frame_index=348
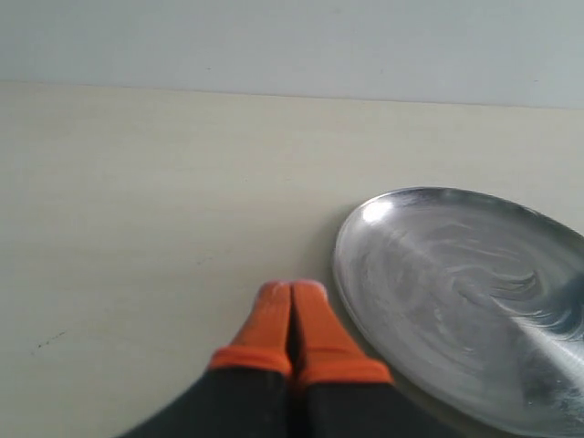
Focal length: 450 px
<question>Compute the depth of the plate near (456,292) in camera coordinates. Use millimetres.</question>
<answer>Maybe 362 millimetres.</answer>
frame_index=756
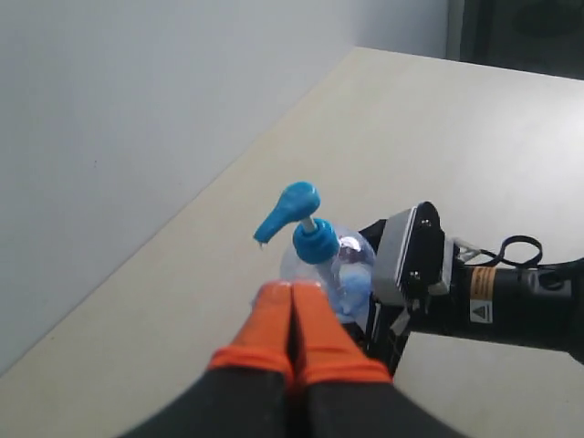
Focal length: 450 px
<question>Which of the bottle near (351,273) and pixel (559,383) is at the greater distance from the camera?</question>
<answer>Pixel (559,383) lies farther out.</answer>
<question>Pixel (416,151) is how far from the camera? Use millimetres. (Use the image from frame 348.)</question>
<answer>Its depth is about 559 millimetres.</answer>
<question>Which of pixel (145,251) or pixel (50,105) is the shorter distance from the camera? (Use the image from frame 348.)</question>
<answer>Pixel (145,251), by the look of it.</answer>
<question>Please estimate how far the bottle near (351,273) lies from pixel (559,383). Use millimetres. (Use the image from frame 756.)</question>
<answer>I get 265 millimetres.</answer>
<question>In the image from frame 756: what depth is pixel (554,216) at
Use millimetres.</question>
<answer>Maybe 581 millimetres.</answer>
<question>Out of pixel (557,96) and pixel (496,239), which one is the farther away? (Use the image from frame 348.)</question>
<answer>Pixel (557,96) is further.</answer>
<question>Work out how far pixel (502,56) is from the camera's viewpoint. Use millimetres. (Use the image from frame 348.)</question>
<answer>Estimated at 658 millimetres.</answer>
